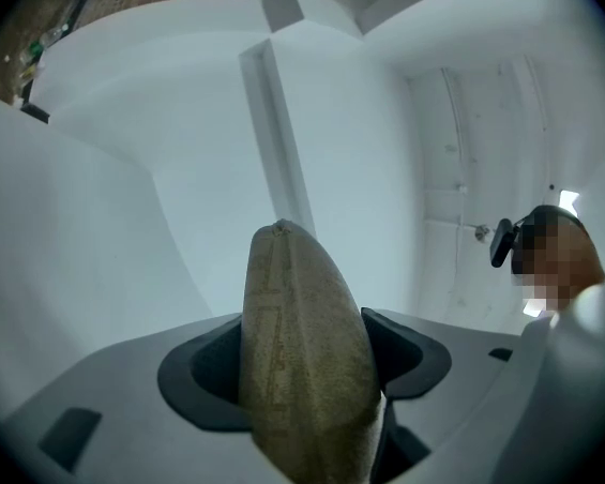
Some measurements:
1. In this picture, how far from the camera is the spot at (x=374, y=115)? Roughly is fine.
97 cm
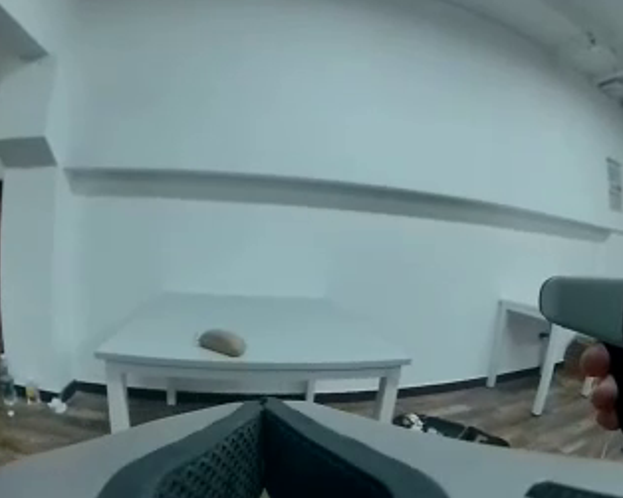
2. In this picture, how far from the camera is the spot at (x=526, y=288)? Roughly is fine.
246 cm
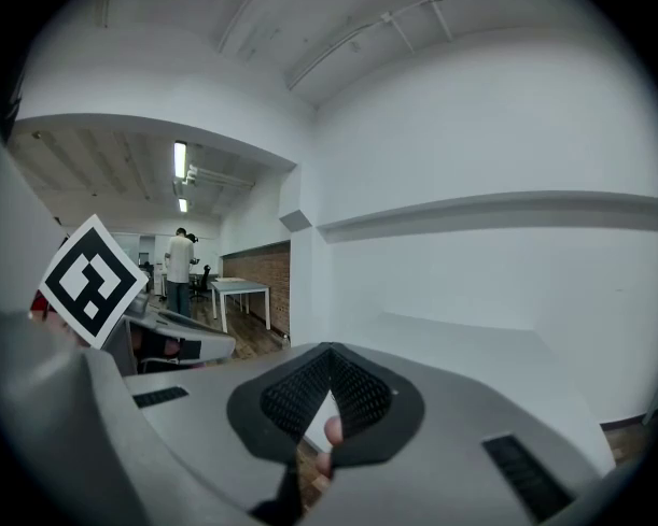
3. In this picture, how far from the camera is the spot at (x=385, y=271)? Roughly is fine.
120 cm
